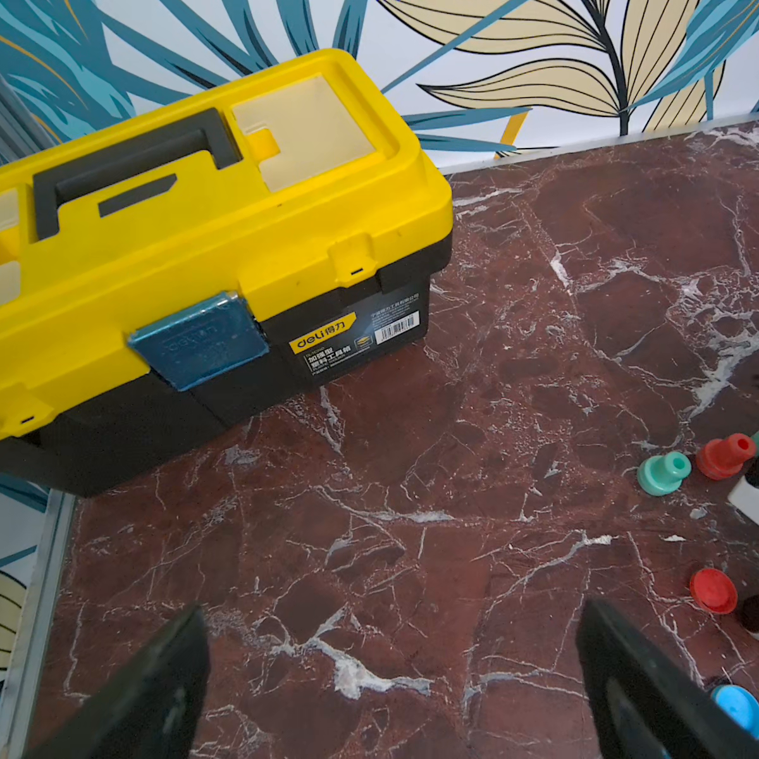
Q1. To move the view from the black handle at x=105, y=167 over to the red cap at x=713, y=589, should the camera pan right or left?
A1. right

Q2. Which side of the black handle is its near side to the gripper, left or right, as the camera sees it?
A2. right

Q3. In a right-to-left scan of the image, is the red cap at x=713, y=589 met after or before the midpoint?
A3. before

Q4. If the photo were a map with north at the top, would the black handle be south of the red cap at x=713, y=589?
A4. no

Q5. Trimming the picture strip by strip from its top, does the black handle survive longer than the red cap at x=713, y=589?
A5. no

